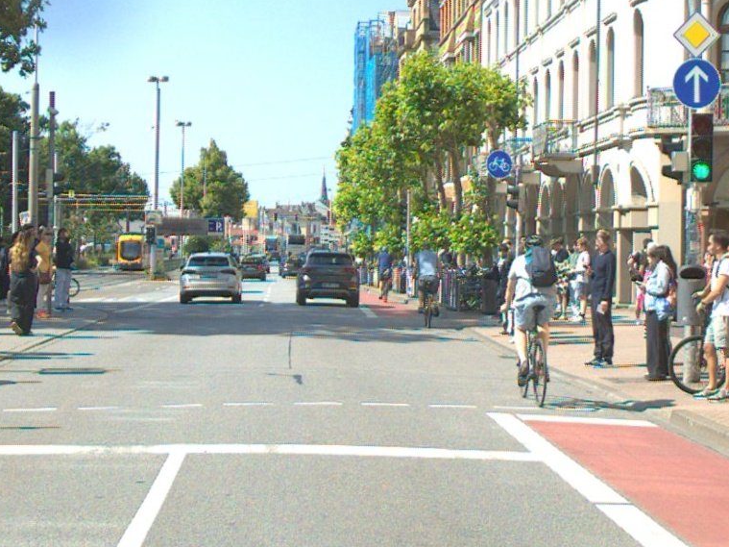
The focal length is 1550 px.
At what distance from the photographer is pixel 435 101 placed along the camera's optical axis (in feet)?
147

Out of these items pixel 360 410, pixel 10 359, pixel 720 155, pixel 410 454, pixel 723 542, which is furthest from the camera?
pixel 720 155

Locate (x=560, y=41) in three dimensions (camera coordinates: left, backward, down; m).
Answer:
(-6.59, -52.26, -7.43)

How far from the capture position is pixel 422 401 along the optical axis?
611 inches

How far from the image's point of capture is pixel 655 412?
52.0ft

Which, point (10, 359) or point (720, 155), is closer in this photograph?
point (10, 359)

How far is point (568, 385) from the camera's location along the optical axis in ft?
61.8

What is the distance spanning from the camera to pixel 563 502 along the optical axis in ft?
32.1

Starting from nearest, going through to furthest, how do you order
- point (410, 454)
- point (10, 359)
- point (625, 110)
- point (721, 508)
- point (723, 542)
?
point (723, 542) < point (721, 508) < point (410, 454) < point (10, 359) < point (625, 110)

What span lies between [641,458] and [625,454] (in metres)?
0.31

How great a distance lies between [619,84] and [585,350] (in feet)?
63.9

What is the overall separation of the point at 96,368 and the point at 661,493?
10420 millimetres

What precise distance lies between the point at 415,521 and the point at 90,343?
608 inches

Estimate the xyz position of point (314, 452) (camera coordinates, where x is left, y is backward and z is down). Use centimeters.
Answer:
(38, -1157, 127)

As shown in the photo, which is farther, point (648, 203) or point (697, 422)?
point (648, 203)

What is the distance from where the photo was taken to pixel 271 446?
11.8 m

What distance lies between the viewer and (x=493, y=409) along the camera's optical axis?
15263 mm

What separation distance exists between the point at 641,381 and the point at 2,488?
35.6 feet

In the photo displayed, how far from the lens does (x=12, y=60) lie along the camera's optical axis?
1269 inches

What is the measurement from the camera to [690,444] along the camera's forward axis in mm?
13050

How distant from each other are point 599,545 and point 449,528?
32.9 inches

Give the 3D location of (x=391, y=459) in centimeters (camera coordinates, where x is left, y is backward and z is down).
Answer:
(-19, -1120, 128)

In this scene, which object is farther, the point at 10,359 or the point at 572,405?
the point at 10,359
